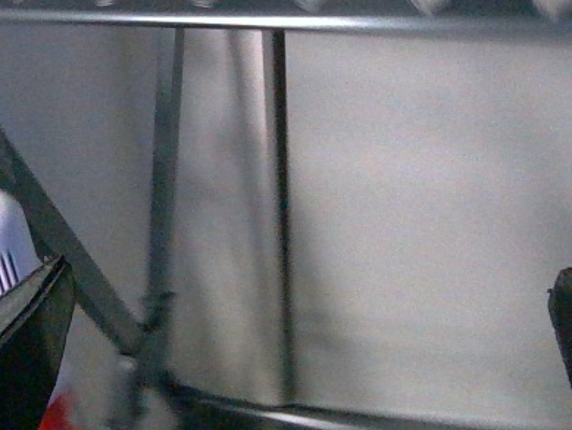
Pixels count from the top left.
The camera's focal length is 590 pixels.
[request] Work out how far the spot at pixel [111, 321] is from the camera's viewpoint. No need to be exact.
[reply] It's 31 inches away.
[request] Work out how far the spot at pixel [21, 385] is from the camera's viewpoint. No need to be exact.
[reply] It's 3 inches away.
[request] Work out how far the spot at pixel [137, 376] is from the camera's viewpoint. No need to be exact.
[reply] It's 34 inches away.
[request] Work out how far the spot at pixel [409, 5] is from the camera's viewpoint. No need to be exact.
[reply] It's 10 inches away.
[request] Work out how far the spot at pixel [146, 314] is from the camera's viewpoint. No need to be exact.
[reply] It's 36 inches away.
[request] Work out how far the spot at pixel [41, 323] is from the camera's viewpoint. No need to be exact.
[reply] It's 3 inches away.
